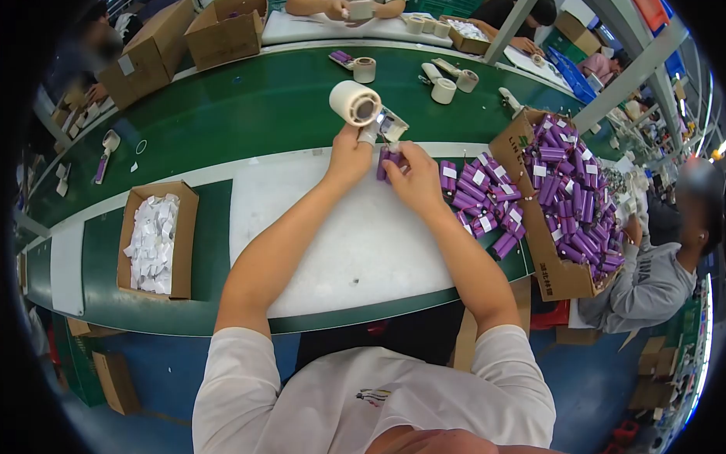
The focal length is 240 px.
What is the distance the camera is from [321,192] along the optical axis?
13.38 inches

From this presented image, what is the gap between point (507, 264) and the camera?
451 mm

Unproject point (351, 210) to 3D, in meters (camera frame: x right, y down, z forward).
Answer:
(-0.021, -0.030, 0.429)

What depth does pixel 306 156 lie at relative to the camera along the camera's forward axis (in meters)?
0.441

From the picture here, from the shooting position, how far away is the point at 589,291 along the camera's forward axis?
284 millimetres

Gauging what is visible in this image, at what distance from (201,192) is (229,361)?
34.4cm

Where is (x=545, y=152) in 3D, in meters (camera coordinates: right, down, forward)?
(0.374, -0.155, 0.366)

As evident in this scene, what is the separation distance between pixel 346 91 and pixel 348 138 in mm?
76

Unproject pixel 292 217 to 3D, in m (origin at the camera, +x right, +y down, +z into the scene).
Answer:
(-0.103, -0.014, 0.338)

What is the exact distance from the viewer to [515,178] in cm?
44.2

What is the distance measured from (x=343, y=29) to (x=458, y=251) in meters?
0.694

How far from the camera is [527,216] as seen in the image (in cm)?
44.0

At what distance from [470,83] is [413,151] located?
0.435 meters

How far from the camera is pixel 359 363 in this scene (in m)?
0.371

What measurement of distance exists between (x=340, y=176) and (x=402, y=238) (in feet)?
0.537

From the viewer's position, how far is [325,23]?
1.779 feet

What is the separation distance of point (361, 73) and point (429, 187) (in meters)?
0.376

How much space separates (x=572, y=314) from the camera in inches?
27.87
